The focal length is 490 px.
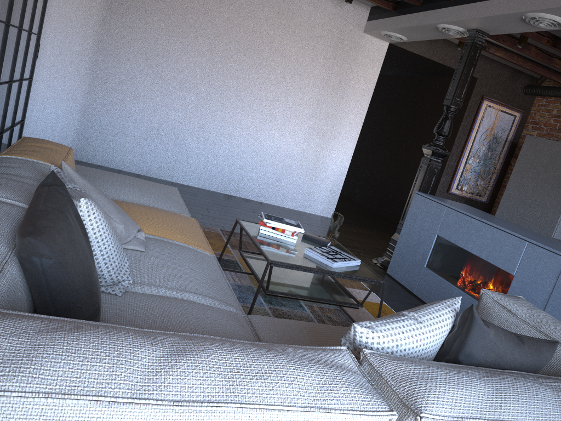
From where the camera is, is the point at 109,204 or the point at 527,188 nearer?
the point at 109,204

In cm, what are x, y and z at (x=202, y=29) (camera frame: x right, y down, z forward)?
(-89, -210, 554)

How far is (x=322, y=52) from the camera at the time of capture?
6043 mm

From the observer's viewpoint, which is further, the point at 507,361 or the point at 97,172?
the point at 97,172

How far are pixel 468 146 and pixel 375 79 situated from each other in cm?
181

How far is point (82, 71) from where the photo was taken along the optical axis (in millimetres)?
5285

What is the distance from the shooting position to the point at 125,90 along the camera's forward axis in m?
5.47

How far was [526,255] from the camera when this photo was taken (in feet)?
10.7

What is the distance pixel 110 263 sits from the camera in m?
1.66

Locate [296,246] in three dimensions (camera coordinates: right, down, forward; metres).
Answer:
(0.10, 0.21, 3.00)

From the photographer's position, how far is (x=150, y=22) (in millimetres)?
5357

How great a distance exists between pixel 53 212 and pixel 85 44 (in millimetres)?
4503

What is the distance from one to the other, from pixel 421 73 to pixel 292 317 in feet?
19.9

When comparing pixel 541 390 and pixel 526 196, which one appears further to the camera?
pixel 526 196

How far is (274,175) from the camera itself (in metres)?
6.30

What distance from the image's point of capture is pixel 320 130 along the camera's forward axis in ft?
20.7

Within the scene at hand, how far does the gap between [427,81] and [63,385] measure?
8.01 meters

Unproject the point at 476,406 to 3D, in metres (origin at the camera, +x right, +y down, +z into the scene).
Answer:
(0.45, 0.44, 1.12)

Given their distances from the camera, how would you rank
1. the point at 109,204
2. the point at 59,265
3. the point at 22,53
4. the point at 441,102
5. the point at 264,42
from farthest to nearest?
the point at 441,102
the point at 264,42
the point at 22,53
the point at 109,204
the point at 59,265

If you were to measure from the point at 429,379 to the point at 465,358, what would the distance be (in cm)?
36

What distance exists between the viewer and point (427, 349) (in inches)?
55.0

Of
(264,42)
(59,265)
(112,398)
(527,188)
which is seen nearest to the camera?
(112,398)

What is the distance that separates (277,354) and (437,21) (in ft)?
14.8
